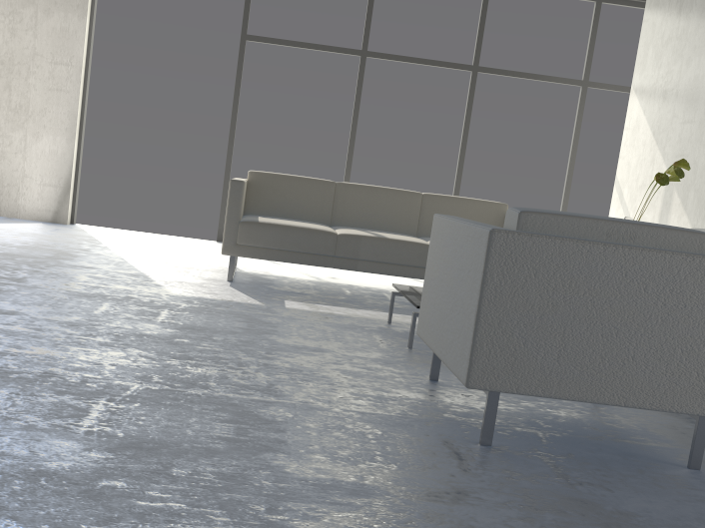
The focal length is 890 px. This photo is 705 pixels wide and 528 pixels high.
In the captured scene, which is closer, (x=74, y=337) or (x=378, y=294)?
(x=74, y=337)

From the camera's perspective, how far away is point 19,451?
187 centimetres

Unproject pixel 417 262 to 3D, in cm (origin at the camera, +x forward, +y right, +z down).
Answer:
(520, 38, -1)

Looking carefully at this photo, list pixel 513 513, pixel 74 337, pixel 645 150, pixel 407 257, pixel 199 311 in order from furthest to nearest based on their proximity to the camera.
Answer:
pixel 645 150, pixel 407 257, pixel 199 311, pixel 74 337, pixel 513 513

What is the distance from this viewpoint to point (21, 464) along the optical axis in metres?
1.79

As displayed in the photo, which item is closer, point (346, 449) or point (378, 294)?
point (346, 449)

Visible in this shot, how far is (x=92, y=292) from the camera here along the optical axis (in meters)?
4.06

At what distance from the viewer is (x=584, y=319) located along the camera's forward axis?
2.42 m

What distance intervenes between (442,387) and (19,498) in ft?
5.76

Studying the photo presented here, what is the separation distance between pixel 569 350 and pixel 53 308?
212cm

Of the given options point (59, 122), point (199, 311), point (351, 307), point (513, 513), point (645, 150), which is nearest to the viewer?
point (513, 513)

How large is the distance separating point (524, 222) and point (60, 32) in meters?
5.78

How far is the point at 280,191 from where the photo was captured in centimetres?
568

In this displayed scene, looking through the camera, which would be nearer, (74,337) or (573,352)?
(573,352)

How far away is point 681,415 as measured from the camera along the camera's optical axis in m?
3.21

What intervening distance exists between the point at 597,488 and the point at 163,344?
161 cm

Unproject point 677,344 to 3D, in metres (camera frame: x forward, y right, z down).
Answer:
(2.46, 0.88, 0.22)

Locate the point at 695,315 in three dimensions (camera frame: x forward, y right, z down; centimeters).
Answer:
(245, 92, 14)

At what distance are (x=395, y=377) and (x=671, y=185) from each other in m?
3.47

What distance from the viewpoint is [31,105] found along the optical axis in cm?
718

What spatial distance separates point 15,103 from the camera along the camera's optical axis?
282 inches

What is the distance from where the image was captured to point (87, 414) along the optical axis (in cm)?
220

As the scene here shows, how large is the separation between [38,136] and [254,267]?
2523 mm
